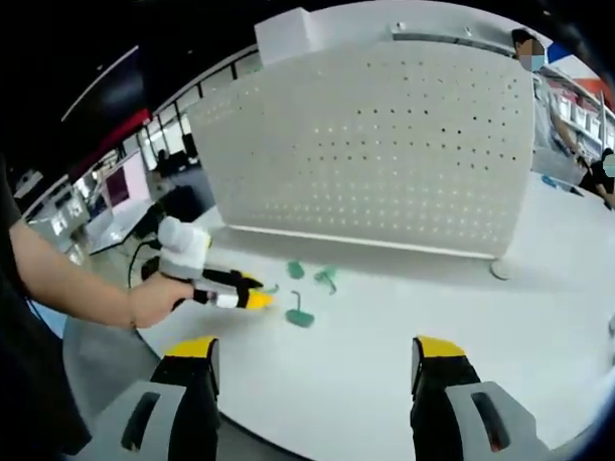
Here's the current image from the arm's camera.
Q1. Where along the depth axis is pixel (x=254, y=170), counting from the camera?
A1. ~0.442 meters

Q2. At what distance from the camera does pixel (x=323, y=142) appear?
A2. ~0.343 meters

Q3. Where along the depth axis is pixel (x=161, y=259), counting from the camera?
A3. ~0.232 meters

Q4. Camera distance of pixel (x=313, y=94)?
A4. ~0.298 meters

